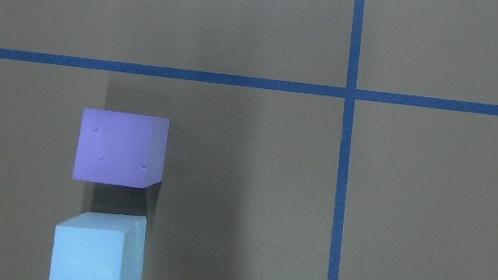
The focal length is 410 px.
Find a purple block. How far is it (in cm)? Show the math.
Pixel: (120, 151)
Edges: (79, 143), (163, 154)
Size in the image = sqrt((163 - 79)^2 + (154 - 143)^2) = 85 px
Real size: about 7.5 cm
Depth = focal length * real size / size in the image = 410 * 7.5 / 85 = 36.2 cm
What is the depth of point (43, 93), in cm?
41.5
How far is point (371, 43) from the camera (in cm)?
41.4
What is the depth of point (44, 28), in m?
0.42
